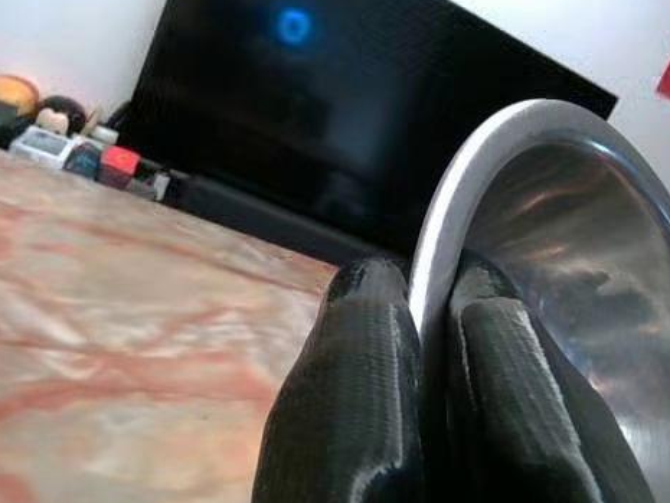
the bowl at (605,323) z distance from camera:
0.17 m
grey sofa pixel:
not in this picture
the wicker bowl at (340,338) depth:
no wicker bowl in this image
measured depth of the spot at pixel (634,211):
0.16 m
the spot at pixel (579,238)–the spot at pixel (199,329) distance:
0.40 m
